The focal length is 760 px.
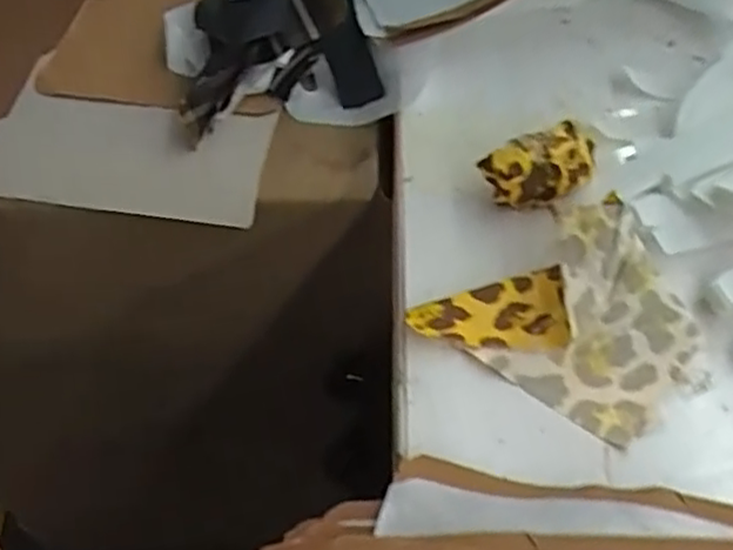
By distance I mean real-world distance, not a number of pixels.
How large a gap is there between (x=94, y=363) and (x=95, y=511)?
176 millimetres

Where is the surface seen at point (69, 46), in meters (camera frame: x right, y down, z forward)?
(-0.270, -0.208, 0.690)

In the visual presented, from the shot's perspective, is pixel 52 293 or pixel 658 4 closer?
pixel 658 4

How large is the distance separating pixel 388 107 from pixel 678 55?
0.186 metres

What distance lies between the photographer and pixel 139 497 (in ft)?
2.253

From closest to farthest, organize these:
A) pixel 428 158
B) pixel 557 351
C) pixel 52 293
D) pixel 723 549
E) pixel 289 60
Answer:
1. pixel 723 549
2. pixel 557 351
3. pixel 428 158
4. pixel 289 60
5. pixel 52 293

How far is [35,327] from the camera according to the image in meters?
0.570

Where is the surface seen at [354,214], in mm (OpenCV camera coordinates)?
(-7, -36, 452)

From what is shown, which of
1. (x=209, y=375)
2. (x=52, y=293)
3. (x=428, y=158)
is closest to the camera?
(x=428, y=158)

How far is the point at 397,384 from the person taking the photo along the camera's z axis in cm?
35.4

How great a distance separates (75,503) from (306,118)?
16.93 inches

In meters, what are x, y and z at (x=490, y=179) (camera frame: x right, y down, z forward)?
(0.064, -0.049, 0.389)

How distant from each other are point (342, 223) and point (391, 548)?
0.222m

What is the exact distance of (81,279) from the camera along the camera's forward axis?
0.525m

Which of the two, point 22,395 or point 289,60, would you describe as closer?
point 289,60

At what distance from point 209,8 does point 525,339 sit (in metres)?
0.278

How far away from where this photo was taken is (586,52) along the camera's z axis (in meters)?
0.471

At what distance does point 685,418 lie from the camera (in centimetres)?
33.5

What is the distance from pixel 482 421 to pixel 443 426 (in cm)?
1.8

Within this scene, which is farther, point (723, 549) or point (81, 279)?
point (81, 279)

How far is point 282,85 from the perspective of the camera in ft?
1.573

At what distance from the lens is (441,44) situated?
45.2cm

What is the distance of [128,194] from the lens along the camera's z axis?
1.481 feet
